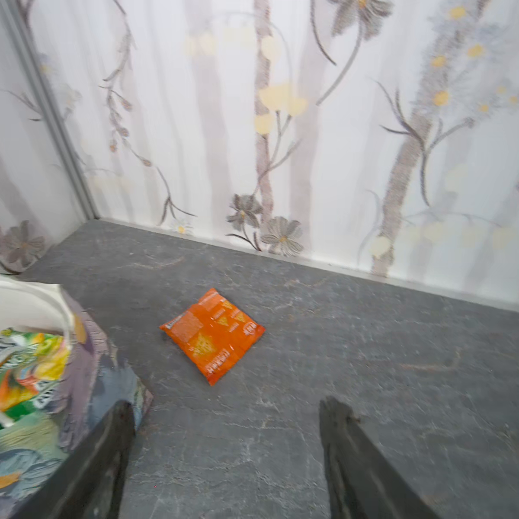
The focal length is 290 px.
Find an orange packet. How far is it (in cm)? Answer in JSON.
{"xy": [213, 330], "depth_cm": 52.2}
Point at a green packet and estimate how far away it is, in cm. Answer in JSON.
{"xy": [14, 366], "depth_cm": 28.3}
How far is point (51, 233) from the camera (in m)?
0.827
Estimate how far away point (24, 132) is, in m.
0.712
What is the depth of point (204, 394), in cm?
45.9
